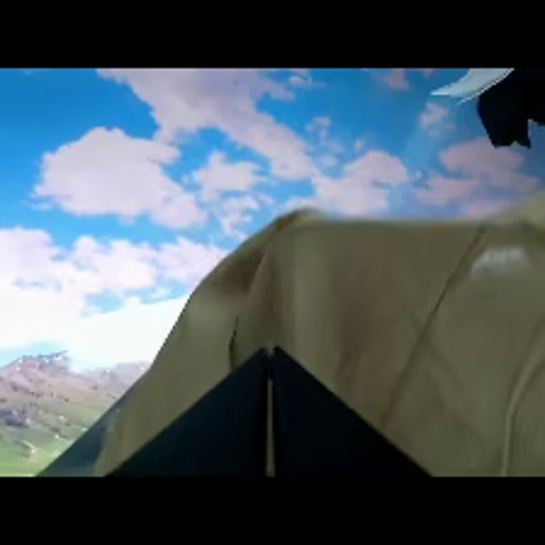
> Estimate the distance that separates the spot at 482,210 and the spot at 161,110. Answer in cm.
Roughly 49.6 cm
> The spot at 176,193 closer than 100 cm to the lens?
Yes
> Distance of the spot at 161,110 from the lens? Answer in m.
Roughly 0.770 m
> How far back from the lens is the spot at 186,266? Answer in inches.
Roughly 26.9 in
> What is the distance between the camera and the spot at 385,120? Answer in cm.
Roughly 90.1 cm
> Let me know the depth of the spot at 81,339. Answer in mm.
Roughly 610 mm
